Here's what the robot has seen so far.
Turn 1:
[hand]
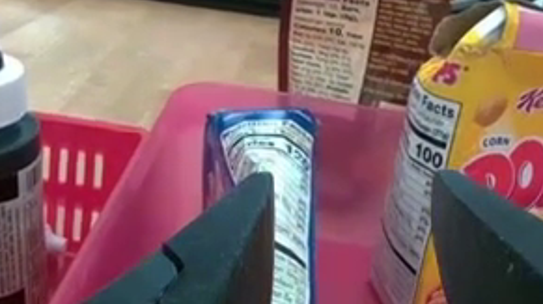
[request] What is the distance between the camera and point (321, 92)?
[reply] 298 mm.
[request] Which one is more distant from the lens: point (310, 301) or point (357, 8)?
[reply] Point (357, 8).
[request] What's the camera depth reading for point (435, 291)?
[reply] 222 mm.
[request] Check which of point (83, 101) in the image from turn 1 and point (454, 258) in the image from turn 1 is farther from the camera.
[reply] Point (83, 101) in the image from turn 1.
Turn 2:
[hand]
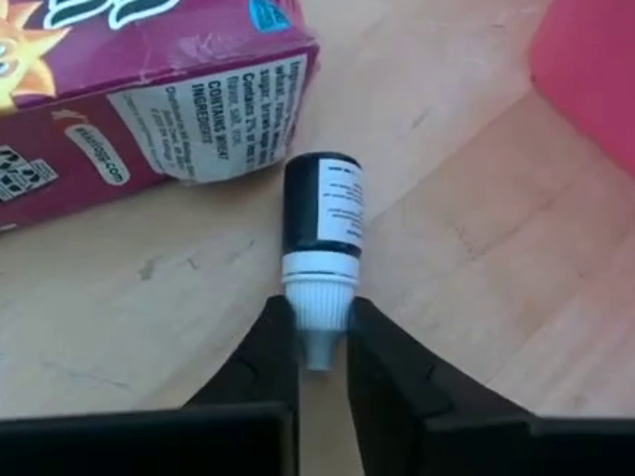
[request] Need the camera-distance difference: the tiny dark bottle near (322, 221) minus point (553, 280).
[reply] -21 mm.
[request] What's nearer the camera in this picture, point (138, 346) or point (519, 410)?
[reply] Point (519, 410).
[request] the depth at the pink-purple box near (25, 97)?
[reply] 79 mm.
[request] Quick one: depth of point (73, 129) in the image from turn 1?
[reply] 239 mm.
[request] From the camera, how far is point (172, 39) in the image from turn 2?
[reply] 85 mm.
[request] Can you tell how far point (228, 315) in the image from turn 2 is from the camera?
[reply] 118 mm.
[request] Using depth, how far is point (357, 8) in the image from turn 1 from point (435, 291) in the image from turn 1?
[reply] 132 mm.
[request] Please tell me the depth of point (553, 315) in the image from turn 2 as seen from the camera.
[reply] 126 mm.
